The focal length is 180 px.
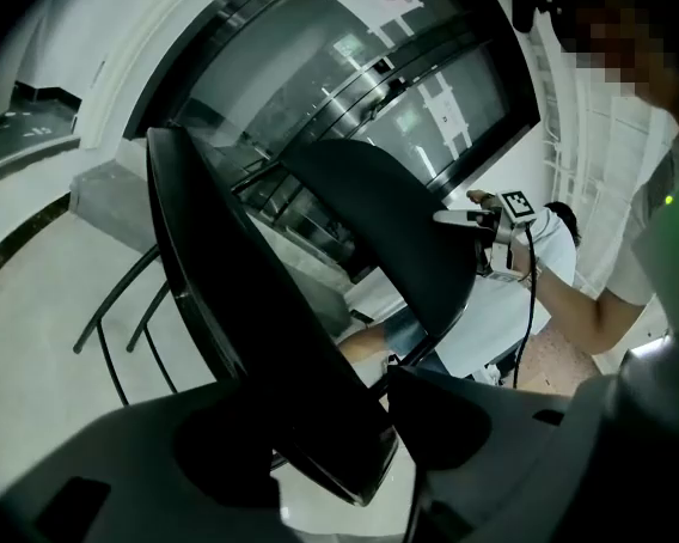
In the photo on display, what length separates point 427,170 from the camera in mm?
1160

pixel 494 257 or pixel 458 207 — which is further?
pixel 458 207

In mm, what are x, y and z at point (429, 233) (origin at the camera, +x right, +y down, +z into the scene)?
(152, -64, 287)

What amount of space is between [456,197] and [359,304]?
119.4cm

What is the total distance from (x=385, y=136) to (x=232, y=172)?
924 mm

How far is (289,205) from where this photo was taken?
3.538 feet

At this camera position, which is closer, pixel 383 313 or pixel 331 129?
pixel 331 129

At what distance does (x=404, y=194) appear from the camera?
0.312 m

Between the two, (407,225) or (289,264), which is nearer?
(407,225)

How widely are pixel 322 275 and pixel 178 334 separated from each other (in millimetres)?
985

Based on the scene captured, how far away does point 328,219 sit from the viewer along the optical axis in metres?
1.217

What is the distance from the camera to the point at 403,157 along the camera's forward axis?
3.496 ft

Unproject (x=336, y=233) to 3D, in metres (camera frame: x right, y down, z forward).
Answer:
(-0.021, -0.275, 1.307)

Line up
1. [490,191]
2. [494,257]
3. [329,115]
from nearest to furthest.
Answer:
[494,257] → [329,115] → [490,191]

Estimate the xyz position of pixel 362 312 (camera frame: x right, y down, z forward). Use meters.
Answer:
(0.229, 0.402, 1.729)

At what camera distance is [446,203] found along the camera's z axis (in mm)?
1240

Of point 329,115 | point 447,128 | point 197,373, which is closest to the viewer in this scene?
point 197,373

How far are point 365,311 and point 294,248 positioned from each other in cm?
94.9

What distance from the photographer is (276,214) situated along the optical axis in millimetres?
1101

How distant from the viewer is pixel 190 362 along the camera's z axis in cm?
53.6

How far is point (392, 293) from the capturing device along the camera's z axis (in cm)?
162.2

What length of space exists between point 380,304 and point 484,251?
1.489 meters

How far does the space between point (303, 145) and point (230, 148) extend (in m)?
0.402
